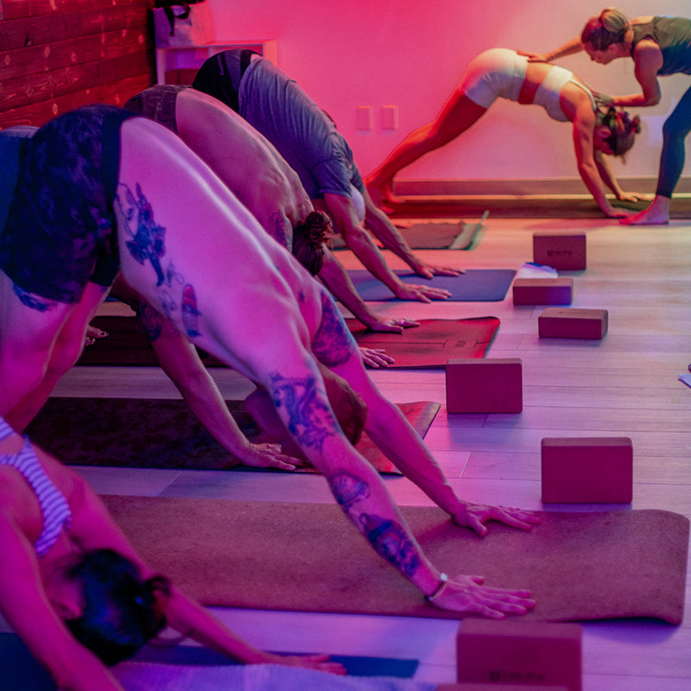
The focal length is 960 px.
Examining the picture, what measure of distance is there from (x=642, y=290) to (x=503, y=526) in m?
2.70

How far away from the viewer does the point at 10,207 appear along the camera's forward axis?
2.28m

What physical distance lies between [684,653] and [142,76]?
6.51 m

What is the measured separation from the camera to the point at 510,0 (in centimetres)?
732

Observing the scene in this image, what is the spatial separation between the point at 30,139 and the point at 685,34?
5.01 meters

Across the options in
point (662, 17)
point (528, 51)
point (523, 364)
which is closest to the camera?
point (523, 364)

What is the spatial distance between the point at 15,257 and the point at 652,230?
16.1ft

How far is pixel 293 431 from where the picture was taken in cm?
185

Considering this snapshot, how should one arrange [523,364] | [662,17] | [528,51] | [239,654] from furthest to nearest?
[528,51] > [662,17] > [523,364] > [239,654]

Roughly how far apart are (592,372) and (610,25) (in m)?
3.33

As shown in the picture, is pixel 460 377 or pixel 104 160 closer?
pixel 104 160

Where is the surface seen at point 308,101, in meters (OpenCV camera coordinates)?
(-0.15, -1.01, 4.00)

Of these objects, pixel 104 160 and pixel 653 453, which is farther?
pixel 653 453

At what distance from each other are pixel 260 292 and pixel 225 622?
0.75m

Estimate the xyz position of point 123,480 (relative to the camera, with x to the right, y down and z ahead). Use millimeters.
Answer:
(-651, 397, 2822)

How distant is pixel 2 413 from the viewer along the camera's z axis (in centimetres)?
231

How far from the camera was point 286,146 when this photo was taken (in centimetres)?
405

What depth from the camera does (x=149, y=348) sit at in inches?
165

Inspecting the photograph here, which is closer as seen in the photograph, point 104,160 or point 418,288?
point 104,160

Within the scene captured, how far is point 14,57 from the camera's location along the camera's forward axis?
558 centimetres

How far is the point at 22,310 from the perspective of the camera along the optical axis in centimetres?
218

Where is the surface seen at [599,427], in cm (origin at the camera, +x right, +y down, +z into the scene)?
(80, 26, 303)

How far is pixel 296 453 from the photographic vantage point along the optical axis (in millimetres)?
2801
